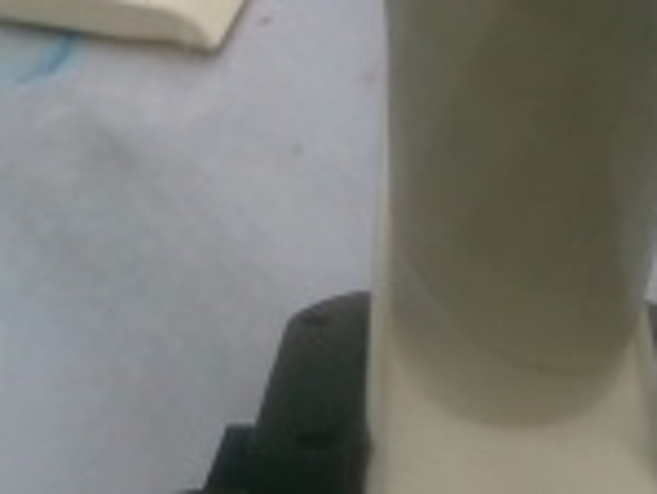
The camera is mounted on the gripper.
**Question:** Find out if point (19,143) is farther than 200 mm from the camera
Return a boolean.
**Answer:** true

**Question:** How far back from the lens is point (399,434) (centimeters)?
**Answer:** around 8.7 cm

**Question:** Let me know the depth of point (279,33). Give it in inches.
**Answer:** around 12.6 in

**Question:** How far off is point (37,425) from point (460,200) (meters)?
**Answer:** around 0.180 m

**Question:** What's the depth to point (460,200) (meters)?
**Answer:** around 0.083 m

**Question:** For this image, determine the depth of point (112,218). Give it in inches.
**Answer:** around 10.9 in

